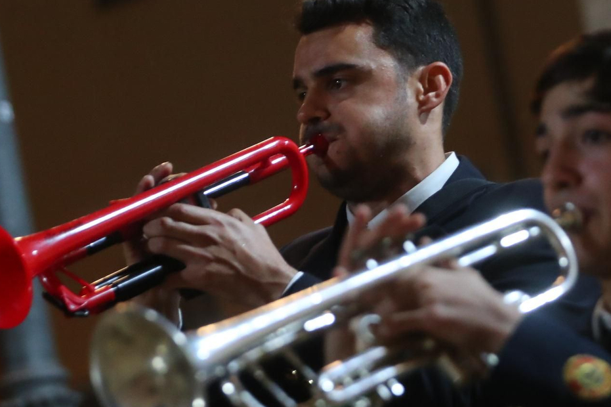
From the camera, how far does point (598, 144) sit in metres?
5.17

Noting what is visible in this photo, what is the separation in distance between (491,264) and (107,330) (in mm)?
1265

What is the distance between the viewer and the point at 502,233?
5.58 meters

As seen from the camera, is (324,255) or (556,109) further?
(324,255)

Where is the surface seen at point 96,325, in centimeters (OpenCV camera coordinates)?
(-31, 18, 511)

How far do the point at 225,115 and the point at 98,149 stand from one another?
315 cm

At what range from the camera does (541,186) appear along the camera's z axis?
6.58 meters

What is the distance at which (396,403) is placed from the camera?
552cm

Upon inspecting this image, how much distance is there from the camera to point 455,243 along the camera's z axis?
528 centimetres

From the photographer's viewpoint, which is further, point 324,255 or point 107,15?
point 107,15

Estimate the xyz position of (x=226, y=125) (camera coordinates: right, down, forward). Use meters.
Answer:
(-0.98, -0.97, 42.45)

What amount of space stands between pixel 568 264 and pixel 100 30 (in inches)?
1580

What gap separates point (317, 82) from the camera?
7.27 m

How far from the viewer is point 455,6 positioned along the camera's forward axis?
39587 millimetres

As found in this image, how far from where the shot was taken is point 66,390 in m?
13.0

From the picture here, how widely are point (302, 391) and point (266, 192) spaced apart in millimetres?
3057

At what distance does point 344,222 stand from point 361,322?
6.76 feet

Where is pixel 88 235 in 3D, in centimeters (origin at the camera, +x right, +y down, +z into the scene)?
(-45, 7, 706)

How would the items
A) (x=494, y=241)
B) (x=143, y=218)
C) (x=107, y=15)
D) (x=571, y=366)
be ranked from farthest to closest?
(x=107, y=15) > (x=143, y=218) > (x=494, y=241) > (x=571, y=366)

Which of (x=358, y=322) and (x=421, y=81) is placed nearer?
(x=358, y=322)

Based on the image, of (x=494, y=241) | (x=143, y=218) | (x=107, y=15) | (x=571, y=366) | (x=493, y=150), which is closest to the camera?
(x=571, y=366)

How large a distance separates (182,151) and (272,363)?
37.2 meters

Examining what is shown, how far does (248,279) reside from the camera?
654 centimetres
